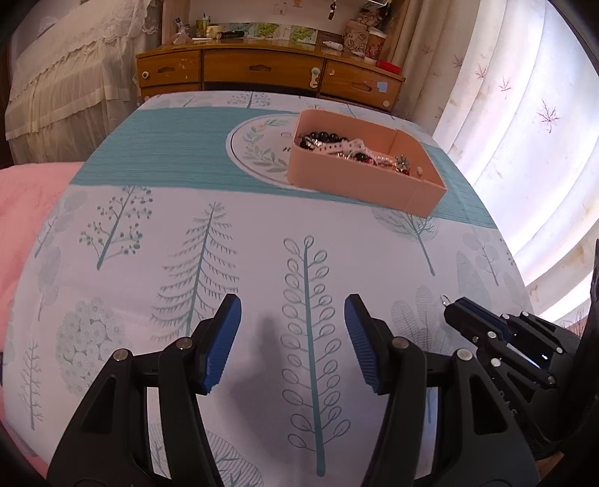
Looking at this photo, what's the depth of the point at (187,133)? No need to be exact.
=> 0.29 meters
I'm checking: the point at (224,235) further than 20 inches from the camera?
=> no
